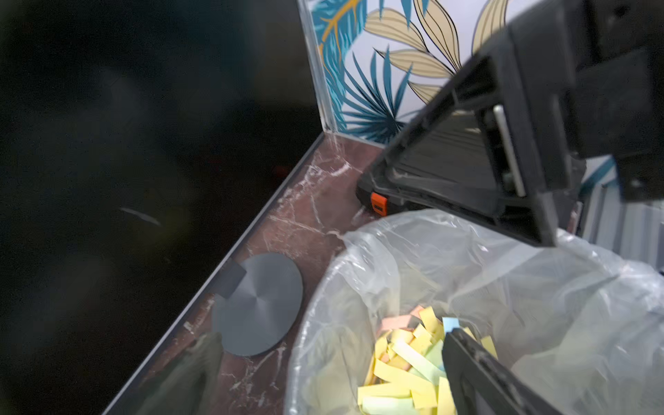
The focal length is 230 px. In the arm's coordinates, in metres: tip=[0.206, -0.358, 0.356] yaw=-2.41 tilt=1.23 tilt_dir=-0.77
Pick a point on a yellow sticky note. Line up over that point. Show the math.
Yellow sticky note: at (386, 389)
Spot straight below the gripper: (372, 405)
Error right in the image ≈ 0.018 m
Error up in the image ≈ 0.014 m
Image right, in the arm's axes = (cos(yaw), sin(yaw)) = (cos(-2.41), sin(-2.41)) = (-0.744, -0.668)
Image up, in the arm's axes = (-sin(yaw), cos(yaw)) = (0.668, -0.744)
Move = error right * image right + error up * image up = 0.018 * (-0.744, -0.668) + 0.014 * (0.668, -0.744) = (-0.004, -0.022) m
Target = tip + move = (0.206, -0.358) + (-0.004, -0.022) = (0.202, -0.380) m
Length of the move = sqrt((-0.004)^2 + (-0.022)^2) = 0.022 m
Already lined up (within 0.02 m)? 0.022 >= 0.02, so no
